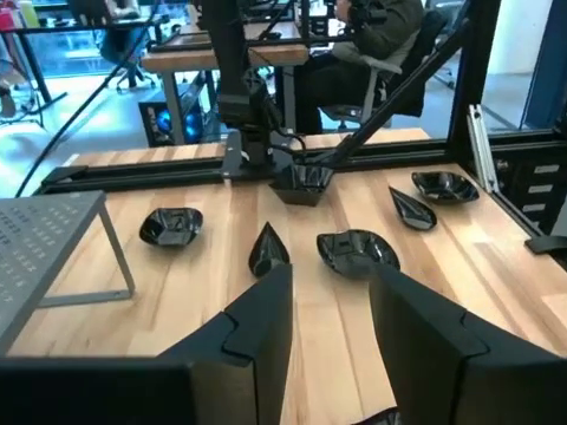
In this image, is the dark plate at [444, 187] narrower than 20 cm? (Y/N) Y.
